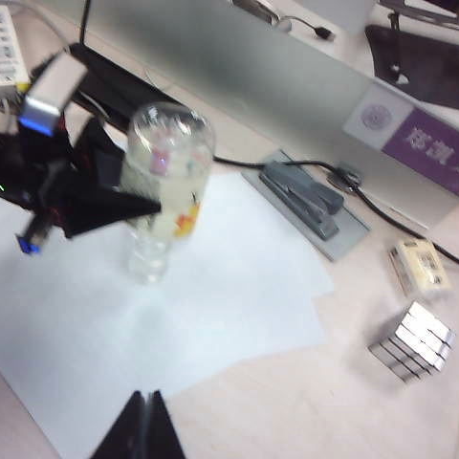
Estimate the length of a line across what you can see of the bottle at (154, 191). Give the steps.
Physical size ≈ 7.1 cm
Edge pixels: (119, 186), (202, 200)
Size in pixels = sqrt((202 - 119)^2 + (200 - 186)^2) = 84 px
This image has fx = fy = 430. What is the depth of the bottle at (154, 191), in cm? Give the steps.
Depth = focal length * physical size / size in pixels = 430 * 7.1 / 84 = 36.3 cm
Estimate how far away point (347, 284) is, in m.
0.58
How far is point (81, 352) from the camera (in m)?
0.47
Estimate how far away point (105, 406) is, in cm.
44.2
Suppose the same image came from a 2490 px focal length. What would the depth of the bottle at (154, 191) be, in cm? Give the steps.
Depth = focal length * physical size / size in pixels = 2490 * 7.1 / 84 = 210.5 cm
